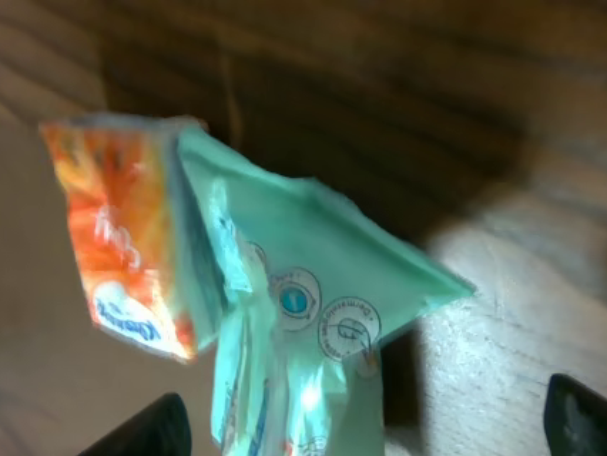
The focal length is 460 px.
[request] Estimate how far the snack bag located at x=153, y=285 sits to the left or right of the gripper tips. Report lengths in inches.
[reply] Left by 2.3 inches.
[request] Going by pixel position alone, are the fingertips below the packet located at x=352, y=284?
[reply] Yes.
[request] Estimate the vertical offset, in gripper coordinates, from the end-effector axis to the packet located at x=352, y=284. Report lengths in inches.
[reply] Up by 0.9 inches.
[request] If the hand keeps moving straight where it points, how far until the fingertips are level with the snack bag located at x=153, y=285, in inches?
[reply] Around 1.8 inches.
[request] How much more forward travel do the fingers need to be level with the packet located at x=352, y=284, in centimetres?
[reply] Around 1.8 centimetres.
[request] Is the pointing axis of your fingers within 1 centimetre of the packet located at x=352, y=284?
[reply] No.
